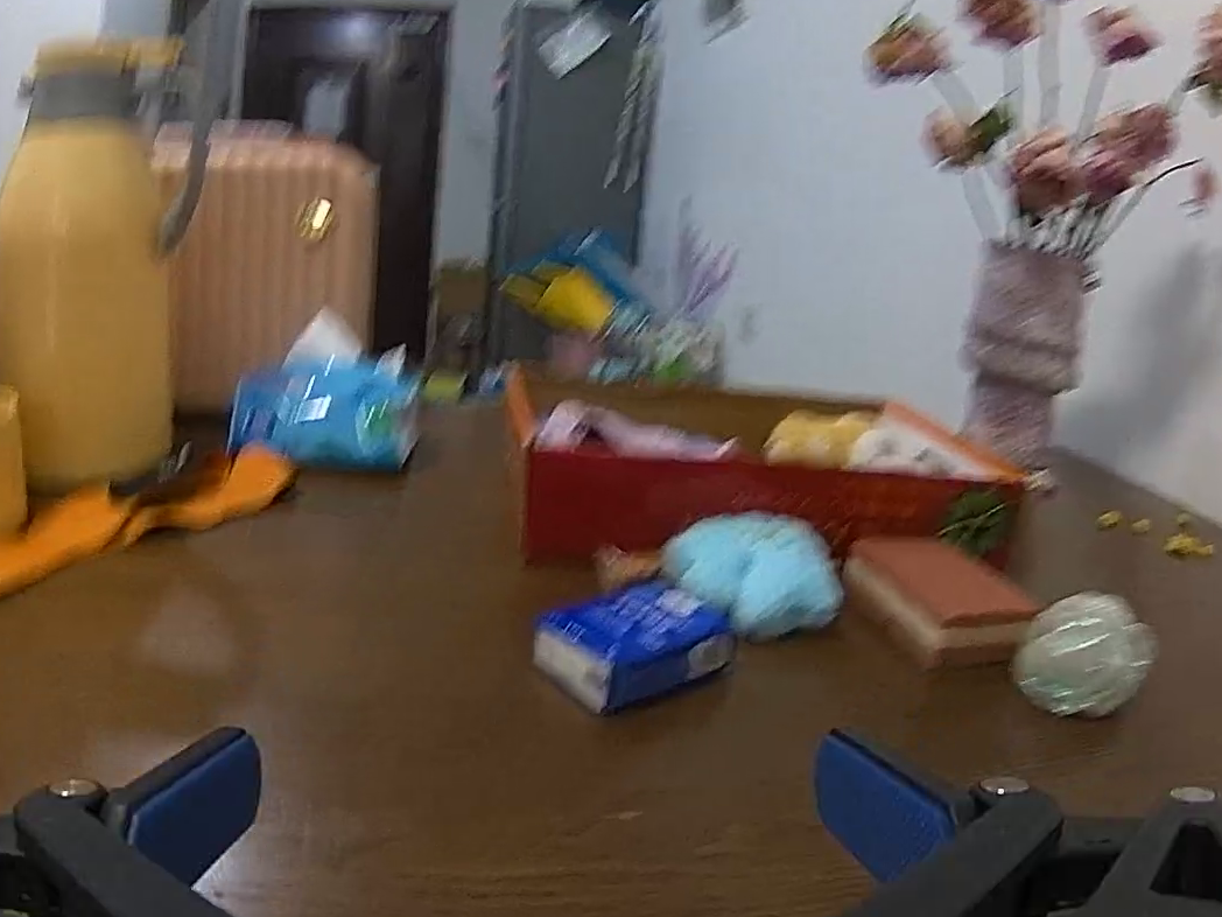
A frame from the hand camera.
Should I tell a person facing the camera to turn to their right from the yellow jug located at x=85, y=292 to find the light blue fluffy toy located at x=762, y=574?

No.

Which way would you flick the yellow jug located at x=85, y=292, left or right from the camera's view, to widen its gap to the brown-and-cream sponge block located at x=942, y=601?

Left.

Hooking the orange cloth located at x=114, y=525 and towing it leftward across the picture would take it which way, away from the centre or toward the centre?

Away from the centre.

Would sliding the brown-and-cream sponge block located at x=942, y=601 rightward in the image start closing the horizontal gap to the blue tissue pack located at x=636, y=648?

No.

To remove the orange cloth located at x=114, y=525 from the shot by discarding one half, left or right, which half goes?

Left.

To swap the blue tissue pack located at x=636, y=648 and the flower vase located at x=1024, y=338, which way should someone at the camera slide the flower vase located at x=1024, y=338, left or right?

Left.

